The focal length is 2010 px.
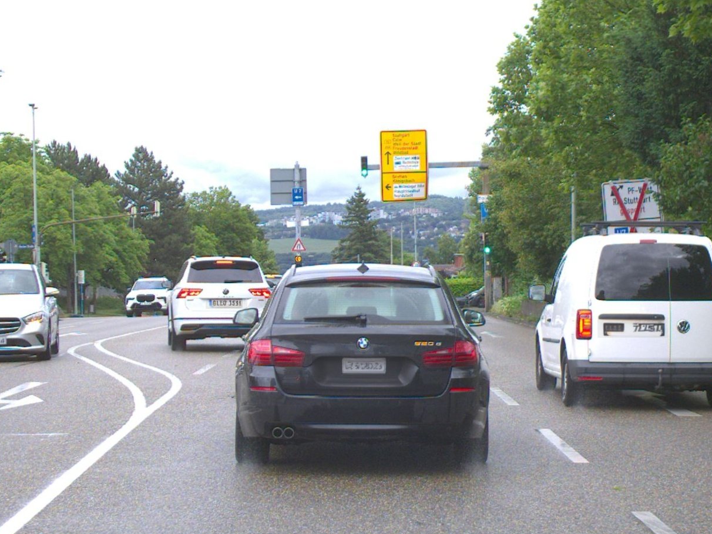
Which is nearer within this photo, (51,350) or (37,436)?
(37,436)

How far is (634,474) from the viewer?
14340mm

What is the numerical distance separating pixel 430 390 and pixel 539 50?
4358 cm

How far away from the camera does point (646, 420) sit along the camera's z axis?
19.2 m

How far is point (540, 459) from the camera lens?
50.0 feet

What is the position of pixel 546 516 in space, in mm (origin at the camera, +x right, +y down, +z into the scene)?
(1139, 1486, 12070)

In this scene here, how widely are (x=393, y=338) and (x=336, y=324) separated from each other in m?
0.40

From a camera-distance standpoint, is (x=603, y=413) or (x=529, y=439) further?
(x=603, y=413)

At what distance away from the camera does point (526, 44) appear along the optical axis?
5632cm

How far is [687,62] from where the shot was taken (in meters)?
34.5

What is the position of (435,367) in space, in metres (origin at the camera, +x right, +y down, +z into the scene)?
(0.53, 0.66, 13.33)

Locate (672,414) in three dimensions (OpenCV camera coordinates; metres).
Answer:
(3.19, 1.48, 20.29)

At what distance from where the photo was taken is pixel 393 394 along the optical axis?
13290mm

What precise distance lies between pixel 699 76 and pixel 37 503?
2393 cm

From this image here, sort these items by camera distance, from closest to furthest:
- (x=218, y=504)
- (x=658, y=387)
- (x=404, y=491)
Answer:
1. (x=218, y=504)
2. (x=404, y=491)
3. (x=658, y=387)

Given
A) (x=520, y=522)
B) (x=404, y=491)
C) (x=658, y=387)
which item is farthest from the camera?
(x=658, y=387)

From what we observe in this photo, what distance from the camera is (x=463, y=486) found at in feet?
44.2

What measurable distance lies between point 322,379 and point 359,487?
80 cm

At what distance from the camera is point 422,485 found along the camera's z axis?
13603mm

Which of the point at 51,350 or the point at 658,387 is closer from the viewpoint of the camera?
the point at 658,387

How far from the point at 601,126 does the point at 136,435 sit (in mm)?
31057

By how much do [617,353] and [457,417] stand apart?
6.80 m

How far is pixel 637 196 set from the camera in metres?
44.2
